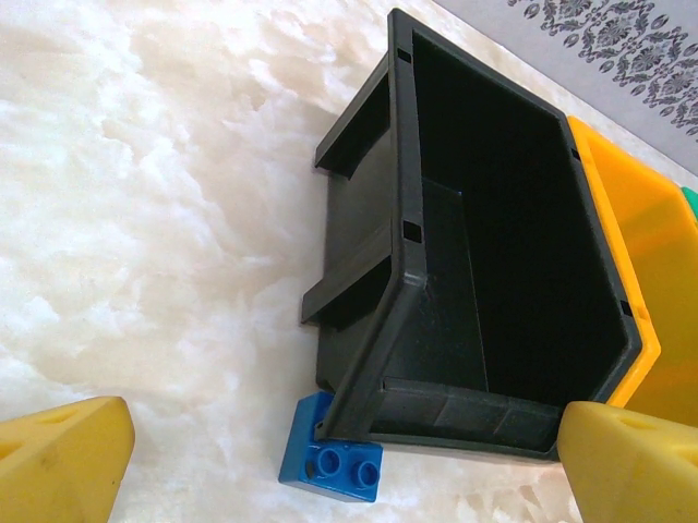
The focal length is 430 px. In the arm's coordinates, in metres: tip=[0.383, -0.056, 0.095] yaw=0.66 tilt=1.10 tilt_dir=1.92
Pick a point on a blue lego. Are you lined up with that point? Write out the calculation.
Blue lego: at (335, 469)
Going straight down, the gripper lands at: (229, 461)
Gap right in the image ≈ 0.030 m
Gap up in the image ≈ -0.002 m
Image right, in the arm's axes = (cos(yaw), sin(yaw)) = (cos(0.66), sin(0.66)) = (0.790, 0.613)
Image up, in the arm's axes = (-sin(yaw), cos(yaw)) = (-0.613, 0.790)
Move = gap right × image right + gap up × image up = 0.030 × (0.790, 0.613) + (-0.002) × (-0.613, 0.790) = (0.025, 0.017) m
New position = tip + move = (0.383, -0.056) + (0.025, 0.017) = (0.408, -0.039) m
Distance to move = √(0.025² + 0.017²) = 0.030 m
Lined up (within 0.02 m)? 0.030 ≥ 0.02, so no
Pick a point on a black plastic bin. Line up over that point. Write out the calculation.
Black plastic bin: at (466, 304)
Going straight down, the gripper lands at: (229, 461)
Gap right in the image ≈ 0.124 m
Gap up in the image ≈ 0.091 m
Image right, in the arm's axes = (cos(yaw), sin(yaw)) = (cos(0.66), sin(0.66)) = (0.790, 0.613)
Image up, in the arm's axes = (-sin(yaw), cos(yaw)) = (-0.613, 0.790)
Move = gap right × image right + gap up × image up = 0.124 × (0.790, 0.613) + 0.091 × (-0.613, 0.790) = (0.042, 0.148) m
New position = tip + move = (0.383, -0.056) + (0.042, 0.148) = (0.425, 0.092) m
Distance to move = √(0.042² + 0.148²) = 0.154 m
Lined up to begin with (within 0.02 m)? 0.154 ≥ 0.02, so no
